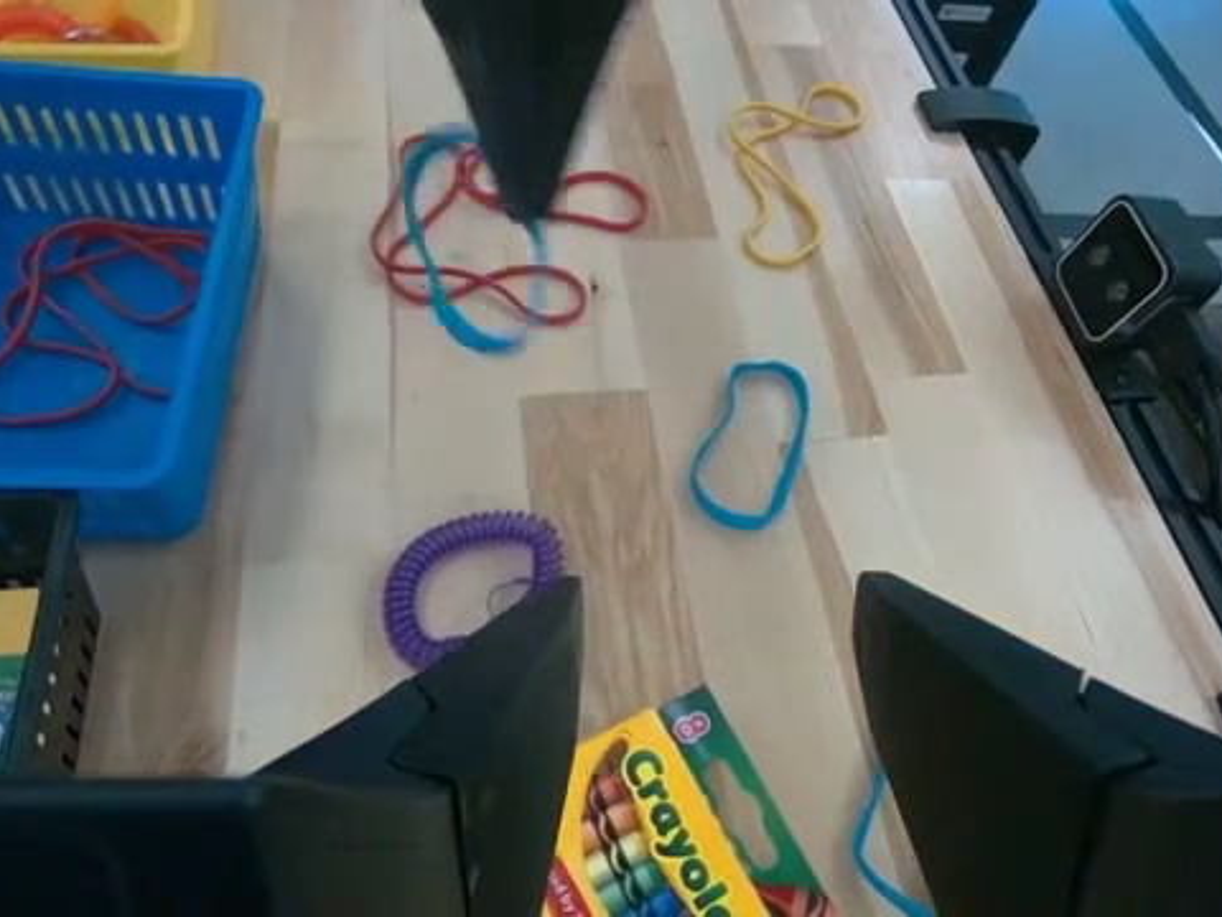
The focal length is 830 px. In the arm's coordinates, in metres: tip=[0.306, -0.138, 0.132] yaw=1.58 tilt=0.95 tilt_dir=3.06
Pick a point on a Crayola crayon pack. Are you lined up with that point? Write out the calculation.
Crayola crayon pack: at (653, 862)
Where the gripper would land if lowered vertically: (629, 817)
Error right in the image ≈ 0.006 m
Error up in the image ≈ -0.011 m
Image right, in the arm's axes = (cos(yaw), sin(yaw)) = (cos(1.58), sin(1.58)) = (-0.009, 1.000)
Image up, in the arm's axes = (-sin(yaw), cos(yaw)) = (-1.000, -0.009)
Move = error right × image right + error up × image up = 0.006 × (-0.009, 1.000) + (-0.011) × (-1.000, -0.009) = (0.011, 0.006) m
Target = tip + move = (0.306, -0.138) + (0.011, 0.006) = (0.317, -0.132) m
Length of the move = √(0.011² + 0.006²) = 0.013 m
Lined up (within 0.02 m)? 0.013 < 0.02, so yes
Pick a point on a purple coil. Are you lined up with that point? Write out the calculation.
Purple coil: at (482, 531)
Where the gripper would land if lowered vertically: (629, 817)
Error right in the image ≈ -0.048 m
Error up in the image ≈ 0.083 m
Image right, in the arm's axes = (cos(yaw), sin(yaw)) = (cos(1.58), sin(1.58)) = (-0.009, 1.000)
Image up, in the arm's axes = (-sin(yaw), cos(yaw)) = (-1.000, -0.009)
Move = error right × image right + error up × image up = -0.048 × (-0.009, 1.000) + 0.083 × (-1.000, -0.009) = (-0.083, -0.049) m
Target = tip + move = (0.306, -0.138) + (-0.083, -0.049) = (0.223, -0.187) m
Length of the move = √((-0.083)² + (-0.049)²) = 0.096 m
Lined up (within 0.02 m)? 0.096 ≥ 0.02, so no
